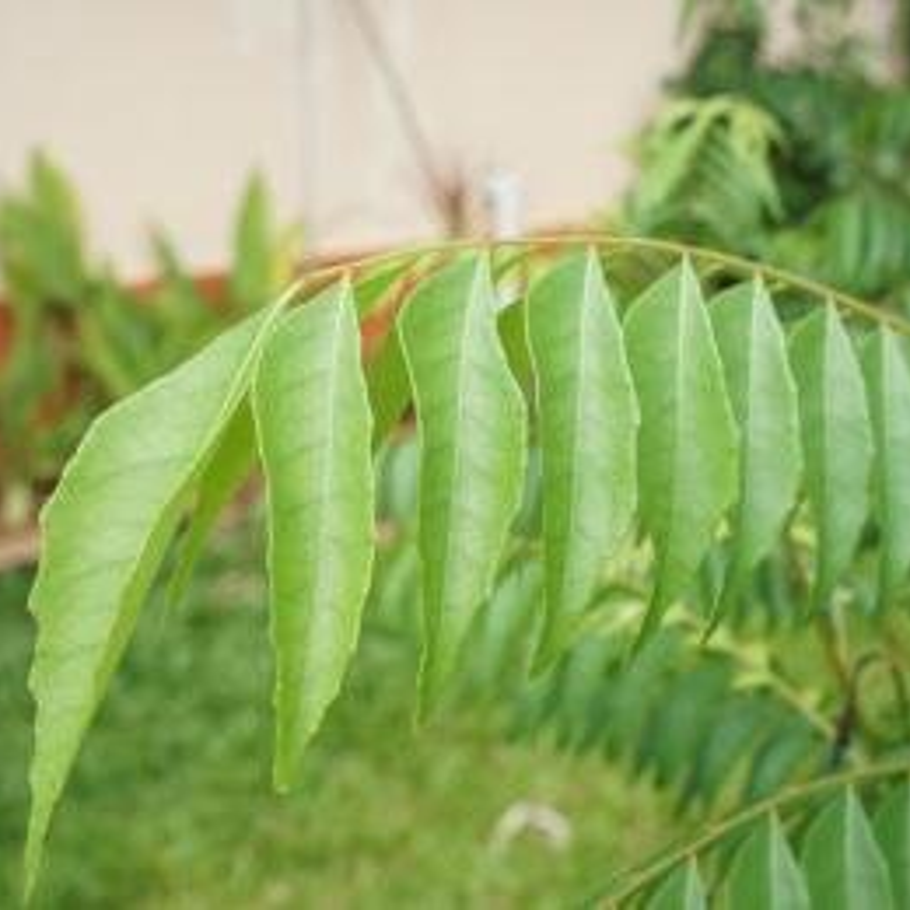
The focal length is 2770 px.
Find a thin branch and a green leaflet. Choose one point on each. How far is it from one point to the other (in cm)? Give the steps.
Thin branch: pixel (733, 267), depth ~ 27.1 cm
Green leaflet: pixel (117, 547), depth ~ 21.9 cm
Offset across the image ~ 5.7 cm
Depth offset = 27.1 - 21.9 = 5.2 cm
Total distance = sqrt(offset across the image**2 + depth offset**2) = sqrt(5.7**2 + 5.2**2) = 7.7 cm
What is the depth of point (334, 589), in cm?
22.0
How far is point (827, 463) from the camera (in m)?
0.270
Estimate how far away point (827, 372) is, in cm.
27.1
